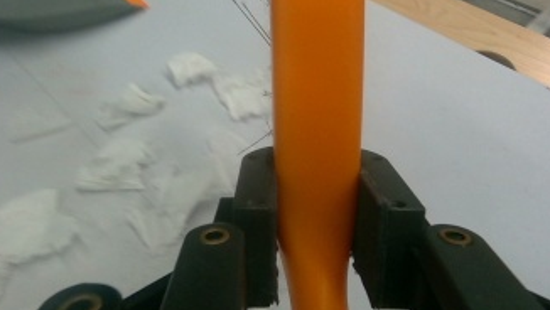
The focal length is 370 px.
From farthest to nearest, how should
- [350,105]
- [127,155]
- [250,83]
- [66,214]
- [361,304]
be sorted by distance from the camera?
[250,83] → [127,155] → [66,214] → [361,304] → [350,105]

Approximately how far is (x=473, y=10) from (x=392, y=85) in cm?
18.3

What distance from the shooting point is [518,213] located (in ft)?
0.794

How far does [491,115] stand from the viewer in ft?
0.956

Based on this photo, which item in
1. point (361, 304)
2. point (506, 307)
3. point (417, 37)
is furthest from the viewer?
point (417, 37)

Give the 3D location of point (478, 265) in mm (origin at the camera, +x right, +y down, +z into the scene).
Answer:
(35, 19, 62)

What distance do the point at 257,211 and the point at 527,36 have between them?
1.397 ft

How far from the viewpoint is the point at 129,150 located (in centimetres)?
27.7

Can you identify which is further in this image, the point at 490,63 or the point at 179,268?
the point at 490,63

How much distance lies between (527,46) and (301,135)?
0.393 metres

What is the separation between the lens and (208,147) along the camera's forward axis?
27.9cm

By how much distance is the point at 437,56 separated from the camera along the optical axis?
1.090ft

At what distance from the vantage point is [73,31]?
36.3 centimetres

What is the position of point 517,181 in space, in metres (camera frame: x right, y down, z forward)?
(0.172, 0.019, 0.256)

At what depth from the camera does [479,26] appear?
1.276 feet

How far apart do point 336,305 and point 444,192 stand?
18.8 centimetres

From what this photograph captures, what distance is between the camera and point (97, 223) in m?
0.244

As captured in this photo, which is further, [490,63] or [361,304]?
[490,63]

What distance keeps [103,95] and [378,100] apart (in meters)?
0.232

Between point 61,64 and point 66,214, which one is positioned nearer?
point 66,214

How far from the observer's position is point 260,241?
7.7cm

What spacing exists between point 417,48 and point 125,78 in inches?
10.48

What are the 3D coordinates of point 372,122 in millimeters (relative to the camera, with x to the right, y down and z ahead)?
(77, -26, 289)
